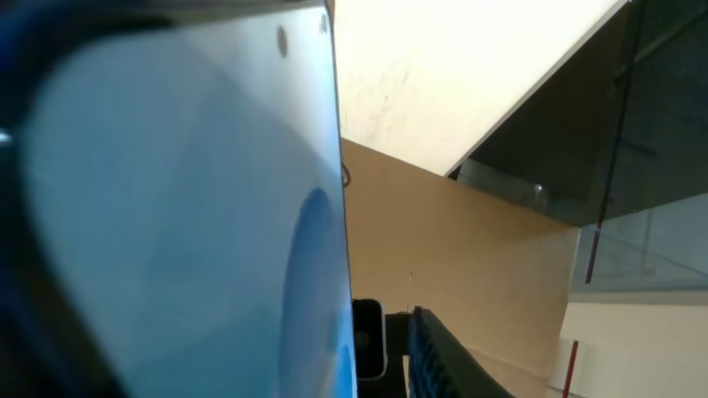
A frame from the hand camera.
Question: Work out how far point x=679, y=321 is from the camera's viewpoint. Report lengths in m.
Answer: 1.94 meters.

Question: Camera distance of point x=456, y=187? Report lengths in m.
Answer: 1.02 meters.

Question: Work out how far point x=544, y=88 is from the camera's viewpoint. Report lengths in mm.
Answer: 596 millimeters.

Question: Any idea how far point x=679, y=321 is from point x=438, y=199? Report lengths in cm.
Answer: 191 centimeters.

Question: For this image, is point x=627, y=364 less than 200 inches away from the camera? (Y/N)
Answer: Y.

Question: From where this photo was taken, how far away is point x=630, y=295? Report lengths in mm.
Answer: 2178 millimeters.

